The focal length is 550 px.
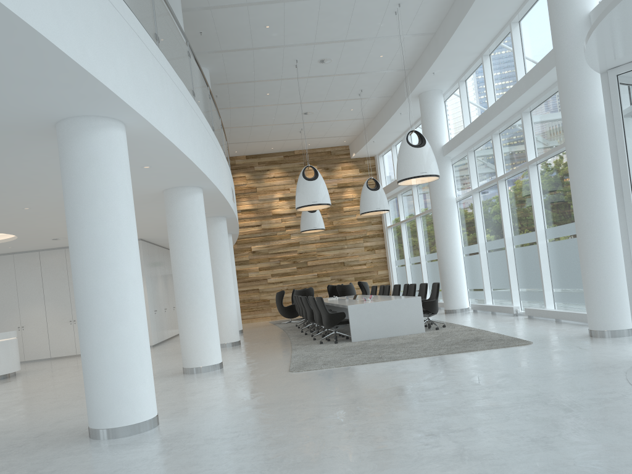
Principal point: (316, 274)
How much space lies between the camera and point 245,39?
11.9 meters

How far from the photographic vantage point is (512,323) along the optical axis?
10948 mm

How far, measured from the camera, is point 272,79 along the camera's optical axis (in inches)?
566

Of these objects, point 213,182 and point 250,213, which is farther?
point 250,213

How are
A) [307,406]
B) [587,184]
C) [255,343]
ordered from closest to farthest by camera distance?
[307,406] → [587,184] → [255,343]

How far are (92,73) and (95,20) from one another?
0.54m

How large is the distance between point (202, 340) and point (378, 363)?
9.93ft

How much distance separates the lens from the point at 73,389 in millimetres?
8826

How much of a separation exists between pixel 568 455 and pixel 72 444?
4.28 metres

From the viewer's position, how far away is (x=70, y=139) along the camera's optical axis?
17.2 feet

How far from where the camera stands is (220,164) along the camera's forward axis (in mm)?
10348

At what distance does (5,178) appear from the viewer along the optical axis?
7.24 metres

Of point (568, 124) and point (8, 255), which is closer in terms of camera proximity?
point (568, 124)

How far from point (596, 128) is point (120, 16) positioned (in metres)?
6.33

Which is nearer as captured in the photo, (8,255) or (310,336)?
(310,336)

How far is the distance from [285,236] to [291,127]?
15.5 feet

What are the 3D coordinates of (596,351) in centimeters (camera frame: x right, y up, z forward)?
(347, -95, 678)

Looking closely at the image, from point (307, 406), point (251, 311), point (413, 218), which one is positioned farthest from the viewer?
point (251, 311)

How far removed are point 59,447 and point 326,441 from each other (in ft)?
8.60

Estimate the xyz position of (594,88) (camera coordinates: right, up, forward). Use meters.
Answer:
(3.91, 2.62, 7.69)

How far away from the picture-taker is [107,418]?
520cm

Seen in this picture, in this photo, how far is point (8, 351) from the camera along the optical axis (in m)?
11.8

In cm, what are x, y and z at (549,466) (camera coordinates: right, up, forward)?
(139, -113, 325)
